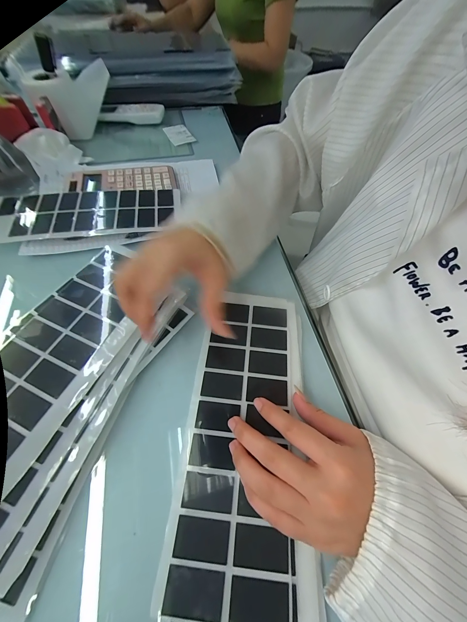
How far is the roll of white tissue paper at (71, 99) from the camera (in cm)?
52.3
